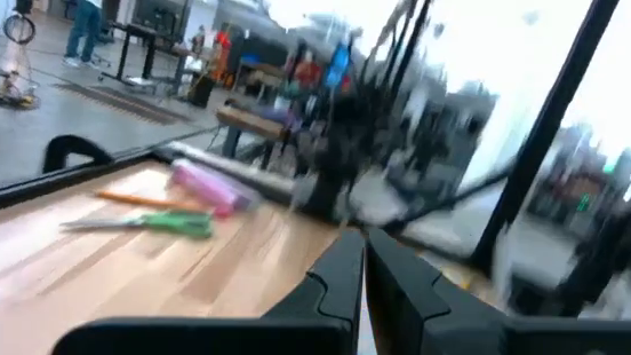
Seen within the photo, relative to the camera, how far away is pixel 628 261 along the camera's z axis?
724mm

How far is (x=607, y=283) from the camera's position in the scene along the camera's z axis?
2.473ft

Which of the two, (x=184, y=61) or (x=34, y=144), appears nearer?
(x=34, y=144)

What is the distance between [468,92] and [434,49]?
67.5cm

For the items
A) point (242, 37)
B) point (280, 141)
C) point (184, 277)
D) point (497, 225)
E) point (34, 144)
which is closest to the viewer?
point (184, 277)

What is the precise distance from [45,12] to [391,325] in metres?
7.060

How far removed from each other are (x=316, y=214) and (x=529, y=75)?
176.83 inches

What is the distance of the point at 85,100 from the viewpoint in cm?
450.0

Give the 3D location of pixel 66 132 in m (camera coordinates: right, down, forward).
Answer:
(-2.174, -0.395, 3.336)

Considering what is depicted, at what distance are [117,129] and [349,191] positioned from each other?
369.3 cm

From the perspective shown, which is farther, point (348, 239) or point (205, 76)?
point (205, 76)

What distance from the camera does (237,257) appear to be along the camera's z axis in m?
0.530

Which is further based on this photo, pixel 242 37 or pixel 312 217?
pixel 242 37

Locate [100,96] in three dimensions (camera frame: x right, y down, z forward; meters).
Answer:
(-2.698, -1.011, 4.768)

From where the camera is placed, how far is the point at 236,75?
532.6cm

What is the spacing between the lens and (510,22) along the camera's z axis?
13.930ft

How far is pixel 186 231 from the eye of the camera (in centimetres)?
54.4

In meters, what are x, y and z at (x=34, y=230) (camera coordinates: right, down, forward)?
(-0.321, 0.061, 0.436)

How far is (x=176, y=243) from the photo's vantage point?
51.1 centimetres

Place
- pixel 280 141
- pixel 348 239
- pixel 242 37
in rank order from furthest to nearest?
pixel 242 37 > pixel 280 141 > pixel 348 239

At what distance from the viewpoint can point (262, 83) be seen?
5262 millimetres

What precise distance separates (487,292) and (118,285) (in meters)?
0.631

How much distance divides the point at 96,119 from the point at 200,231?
4027mm
